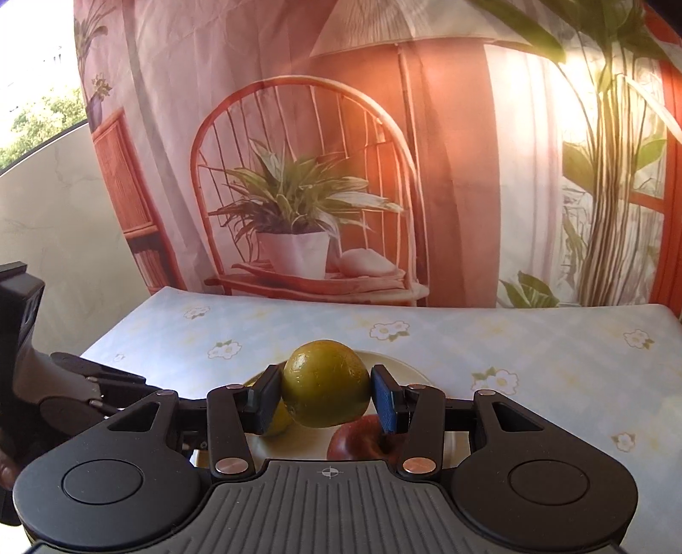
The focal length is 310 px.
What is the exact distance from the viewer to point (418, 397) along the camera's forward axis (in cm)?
9.1

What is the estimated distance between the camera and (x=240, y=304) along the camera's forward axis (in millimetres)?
478

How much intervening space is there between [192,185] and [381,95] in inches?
14.85

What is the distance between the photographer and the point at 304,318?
1.341ft

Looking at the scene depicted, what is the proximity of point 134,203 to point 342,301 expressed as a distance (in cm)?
52.7

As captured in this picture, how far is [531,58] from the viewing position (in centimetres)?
24.0

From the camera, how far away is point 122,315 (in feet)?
3.118

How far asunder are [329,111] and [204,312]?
351mm

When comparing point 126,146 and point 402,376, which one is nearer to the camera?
point 402,376

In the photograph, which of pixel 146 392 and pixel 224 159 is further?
pixel 224 159

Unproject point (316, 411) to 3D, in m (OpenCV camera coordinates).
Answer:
(-0.004, 0.045, 0.121)

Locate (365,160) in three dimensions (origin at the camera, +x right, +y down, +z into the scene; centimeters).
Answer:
(5.1, -18.4, 40.2)

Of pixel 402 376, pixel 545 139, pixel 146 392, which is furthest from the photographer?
pixel 545 139

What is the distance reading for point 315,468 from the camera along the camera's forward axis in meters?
0.058

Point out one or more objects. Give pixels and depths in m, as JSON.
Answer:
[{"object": "plate", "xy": [397, 362], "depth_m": 0.266}, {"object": "red apple", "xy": [356, 439], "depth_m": 0.170}]

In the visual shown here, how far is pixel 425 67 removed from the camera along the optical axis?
0.300 m

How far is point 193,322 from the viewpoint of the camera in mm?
457

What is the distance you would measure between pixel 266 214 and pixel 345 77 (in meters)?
0.257
